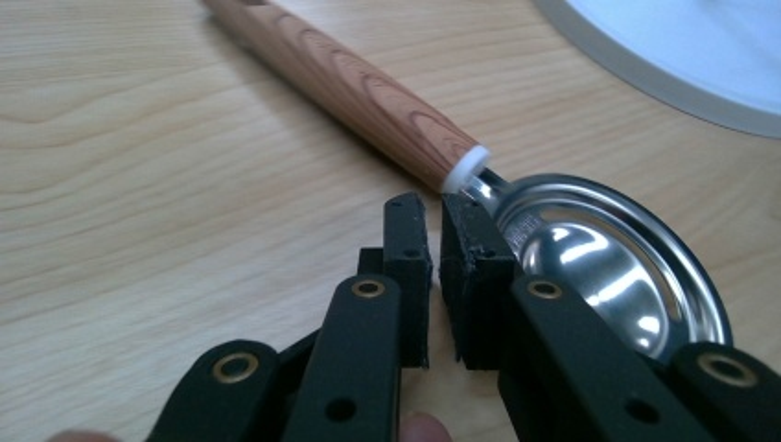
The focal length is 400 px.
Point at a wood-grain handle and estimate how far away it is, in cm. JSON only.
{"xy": [349, 87], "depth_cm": 12.2}
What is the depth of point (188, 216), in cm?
11.0
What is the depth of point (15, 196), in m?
0.104
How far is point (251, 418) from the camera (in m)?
0.050
